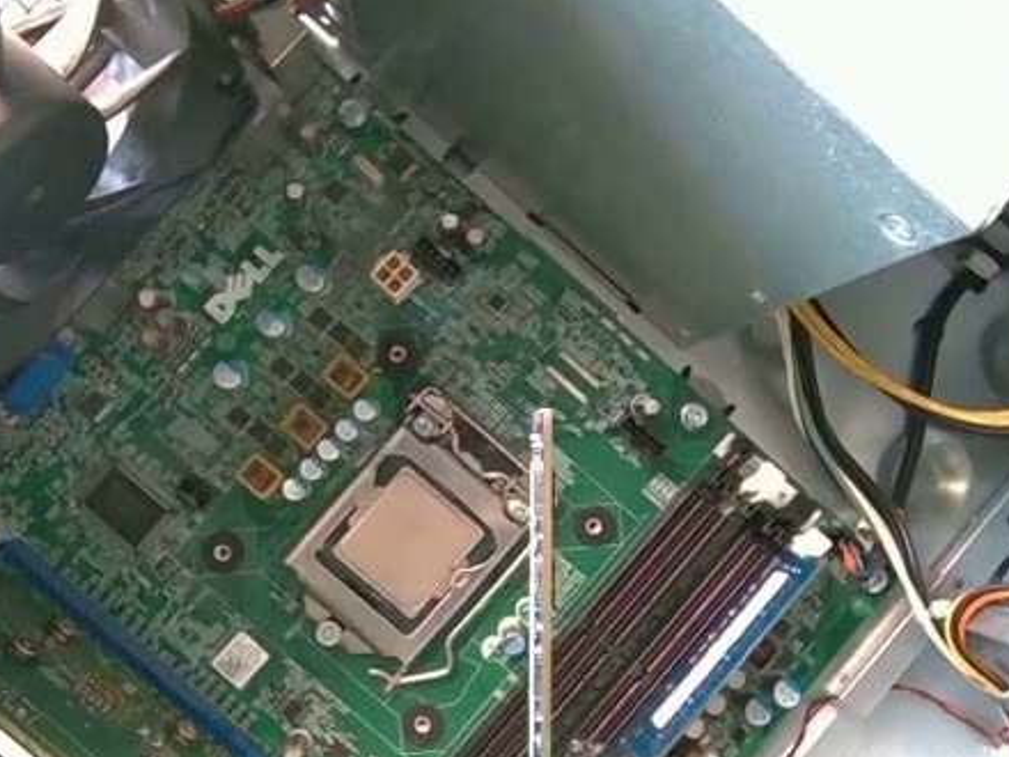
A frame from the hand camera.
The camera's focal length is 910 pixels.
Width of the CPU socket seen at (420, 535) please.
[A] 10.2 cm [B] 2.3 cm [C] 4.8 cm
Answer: [C]
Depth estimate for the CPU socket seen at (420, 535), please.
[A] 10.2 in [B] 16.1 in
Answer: [A]
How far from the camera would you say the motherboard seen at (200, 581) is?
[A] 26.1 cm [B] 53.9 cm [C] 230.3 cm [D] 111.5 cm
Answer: [A]
